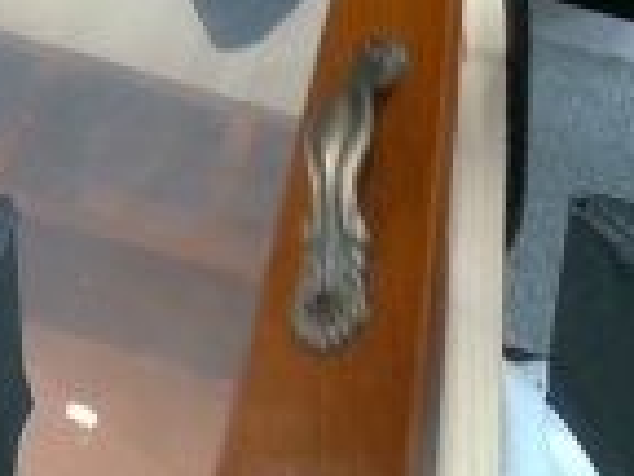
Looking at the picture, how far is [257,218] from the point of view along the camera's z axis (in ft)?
0.55

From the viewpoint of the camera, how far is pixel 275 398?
0.11 meters

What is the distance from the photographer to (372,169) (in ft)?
0.46

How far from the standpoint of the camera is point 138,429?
0.13m

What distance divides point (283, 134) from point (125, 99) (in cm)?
4.4

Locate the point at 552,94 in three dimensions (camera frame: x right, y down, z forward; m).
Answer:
(0.423, -0.264, 1.809)

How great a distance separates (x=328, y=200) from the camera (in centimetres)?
13.3

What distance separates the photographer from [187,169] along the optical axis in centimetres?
18.1

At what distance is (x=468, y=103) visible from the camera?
1.407ft

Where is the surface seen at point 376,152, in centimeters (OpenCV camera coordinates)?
(0.8, -1.3, 14.5)

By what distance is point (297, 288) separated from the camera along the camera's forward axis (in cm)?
12.2

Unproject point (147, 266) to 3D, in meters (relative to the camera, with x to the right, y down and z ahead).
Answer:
(-0.030, 0.005, 0.165)

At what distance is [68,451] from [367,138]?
0.06 metres

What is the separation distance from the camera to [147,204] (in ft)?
0.58
